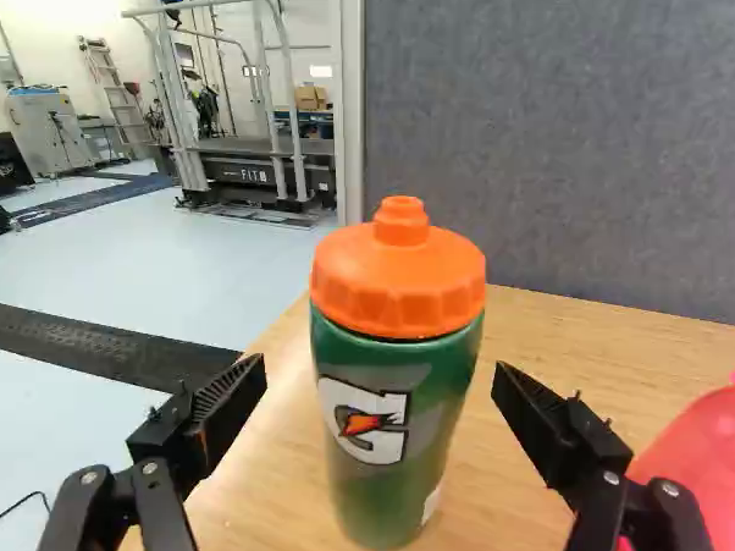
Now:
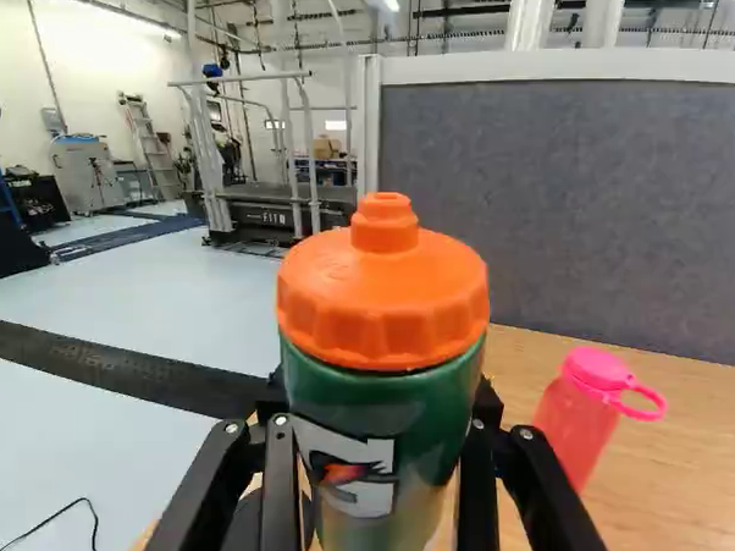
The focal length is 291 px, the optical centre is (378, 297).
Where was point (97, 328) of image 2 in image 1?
[58, 299]
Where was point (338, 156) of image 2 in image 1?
[325, 108]
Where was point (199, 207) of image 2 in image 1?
[169, 162]
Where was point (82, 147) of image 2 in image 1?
[40, 99]
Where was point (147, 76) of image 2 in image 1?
[110, 18]
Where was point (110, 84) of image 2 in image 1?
[67, 27]
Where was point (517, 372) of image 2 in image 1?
[561, 357]
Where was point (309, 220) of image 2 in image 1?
[292, 177]
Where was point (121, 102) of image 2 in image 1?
[81, 47]
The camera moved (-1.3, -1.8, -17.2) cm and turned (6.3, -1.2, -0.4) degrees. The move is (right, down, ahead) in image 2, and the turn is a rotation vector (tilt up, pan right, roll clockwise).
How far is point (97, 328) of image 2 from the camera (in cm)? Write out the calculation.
In image 1: (58, 299)
Lens distortion: too large to triangulate
Depth by eye: about 189.0 cm
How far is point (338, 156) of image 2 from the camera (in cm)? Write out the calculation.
In image 1: (325, 108)
Lens distortion: small
With the camera's turn undone = (325, 108) rotated by (-6.3, 1.2, 0.4) degrees = (335, 151)
Parallax in y = 151 - 156 = -5 px, too small to triangulate
Depth by eye: about 504.4 cm
